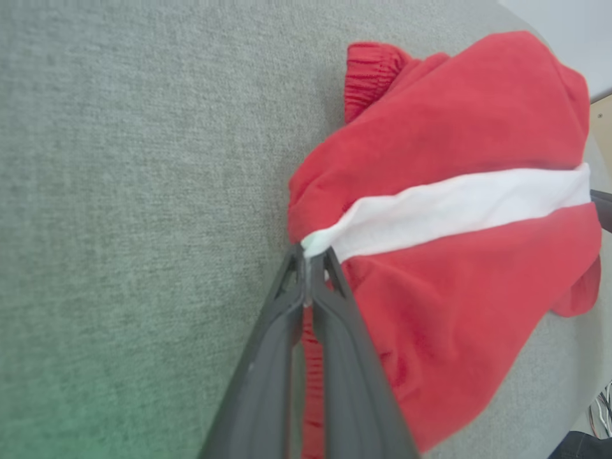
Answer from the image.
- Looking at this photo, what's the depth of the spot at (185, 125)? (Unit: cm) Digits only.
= 10.9
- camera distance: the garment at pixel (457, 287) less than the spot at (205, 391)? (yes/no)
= no
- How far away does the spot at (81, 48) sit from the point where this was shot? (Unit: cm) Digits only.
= 9.8
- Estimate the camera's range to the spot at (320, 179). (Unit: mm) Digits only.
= 108
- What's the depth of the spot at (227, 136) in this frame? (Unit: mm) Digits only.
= 117
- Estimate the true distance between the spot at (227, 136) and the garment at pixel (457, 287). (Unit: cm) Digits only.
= 10.4
